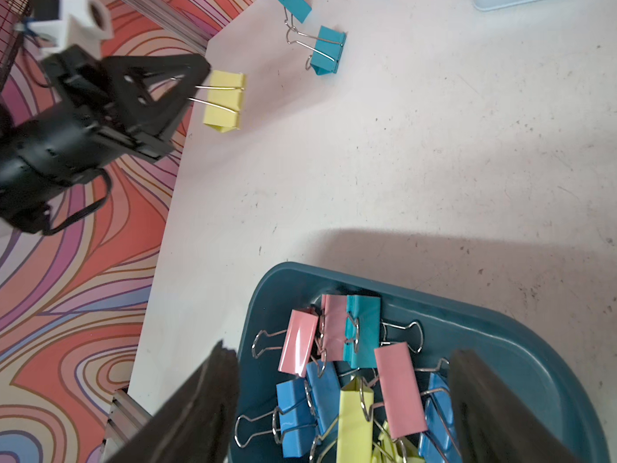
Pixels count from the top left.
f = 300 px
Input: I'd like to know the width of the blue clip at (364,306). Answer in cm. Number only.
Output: 2.8
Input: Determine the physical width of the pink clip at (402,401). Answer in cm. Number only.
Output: 2.5
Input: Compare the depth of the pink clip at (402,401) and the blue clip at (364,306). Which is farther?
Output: blue clip
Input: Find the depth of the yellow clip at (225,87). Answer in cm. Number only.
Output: 28.5
